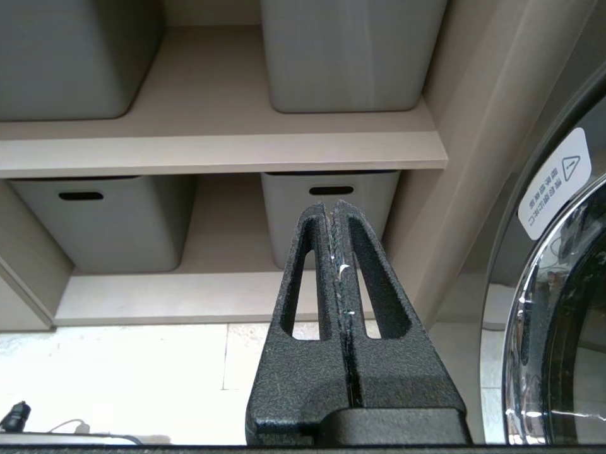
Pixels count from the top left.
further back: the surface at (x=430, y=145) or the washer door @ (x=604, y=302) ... the surface at (x=430, y=145)
